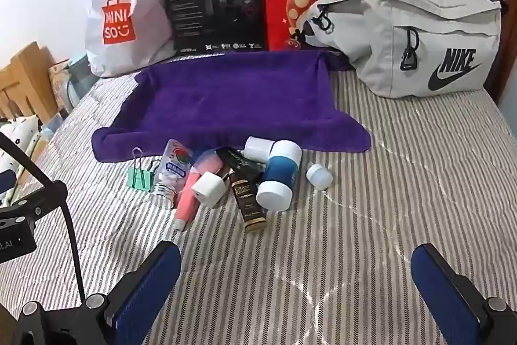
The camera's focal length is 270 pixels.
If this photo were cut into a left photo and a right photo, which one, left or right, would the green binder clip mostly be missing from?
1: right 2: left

1

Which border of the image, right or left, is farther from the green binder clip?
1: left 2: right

2

